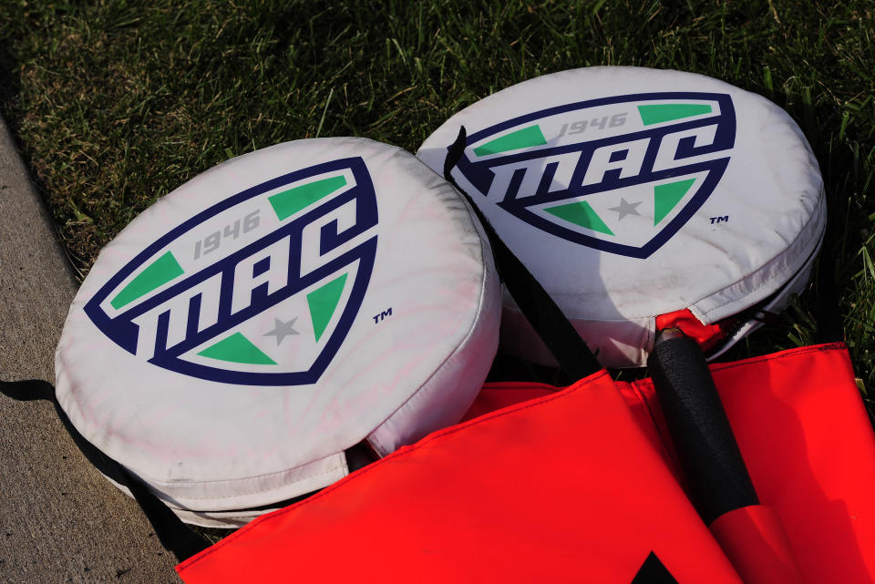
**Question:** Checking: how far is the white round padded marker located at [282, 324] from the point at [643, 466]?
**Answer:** Roughly 27 cm.

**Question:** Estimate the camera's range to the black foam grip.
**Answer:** It's about 83 cm away.

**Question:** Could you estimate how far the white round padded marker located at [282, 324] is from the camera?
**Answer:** Approximately 87 cm.

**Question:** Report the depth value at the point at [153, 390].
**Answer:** About 86 cm from the camera.

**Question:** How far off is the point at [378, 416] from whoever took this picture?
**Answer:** Its depth is about 81 cm.

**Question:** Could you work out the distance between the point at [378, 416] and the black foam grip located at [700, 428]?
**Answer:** My estimate is 22 cm.

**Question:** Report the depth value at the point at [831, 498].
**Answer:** Depth: 83 cm.

